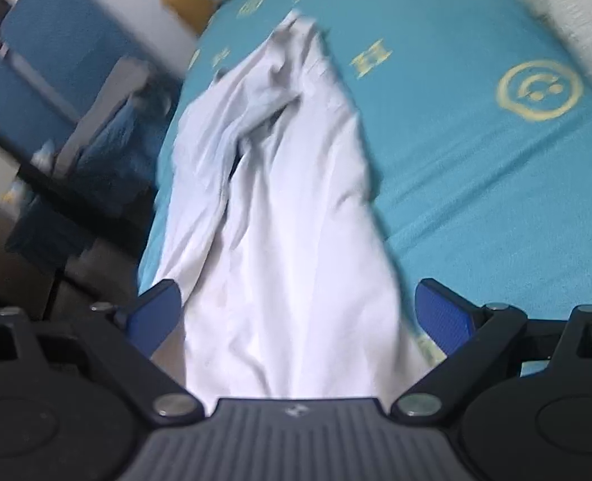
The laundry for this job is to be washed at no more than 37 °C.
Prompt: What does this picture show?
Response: It shows a black gripper with blue finger pads in front of a crumpled white cloth on a teal sheet with yellow designs.

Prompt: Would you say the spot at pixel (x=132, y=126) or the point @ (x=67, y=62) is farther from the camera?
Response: The point @ (x=67, y=62).

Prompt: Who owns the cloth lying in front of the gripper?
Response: The photo can't tell me that.

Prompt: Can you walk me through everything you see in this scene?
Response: A white piece of cloth, possibly a shirt, lies in long folds on a teal fabric surface with yellow designs, including a smiley face. A black gripper with blue pads on its fingers reaches in from the bottom edge. On the left, the background is blurry, with dark blue and grey shapes.

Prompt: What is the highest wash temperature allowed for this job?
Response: The highest wash temperature allowed is 37 °C.

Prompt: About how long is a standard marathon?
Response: A standard marathon is about 42.2 kilometres long.

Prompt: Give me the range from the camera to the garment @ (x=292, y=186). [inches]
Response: Approximately 15.0 inches.

